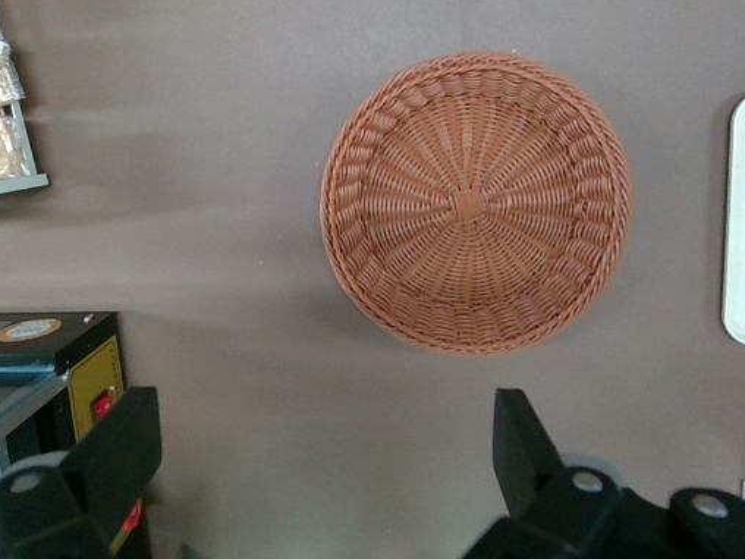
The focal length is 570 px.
Measure how far the basket at pixel [475, 203] is from the gripper's fingertips. Measure in inches. Round it. Just the number.
=> 17
